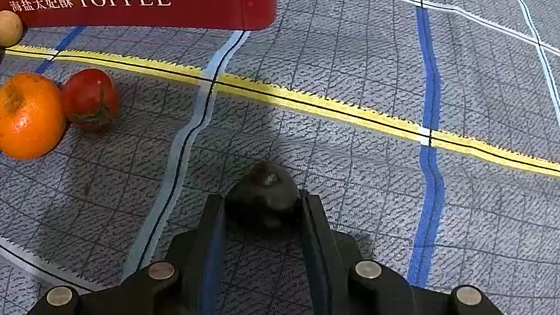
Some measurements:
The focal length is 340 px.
To pick up the dark wrinkled fruit at 265,199, how wide is it across?
Answer:
1.0 inches
Along the viewing direction, how far away is the dark wrinkled fruit at 265,199?
Answer:
4.4 inches
What's the range from the camera to the red tomato at 90,100?
Answer:
5.2 inches
Not the pixel distance, the real one: how far is the dark wrinkled fruit at 265,199 from the red tomato at 90,100?
Answer:
3.3 inches
